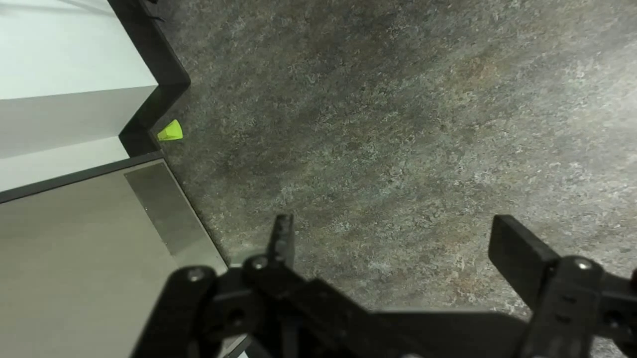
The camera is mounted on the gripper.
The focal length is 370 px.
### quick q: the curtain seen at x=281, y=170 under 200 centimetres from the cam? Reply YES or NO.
I don't see the curtain anywhere in the frame.

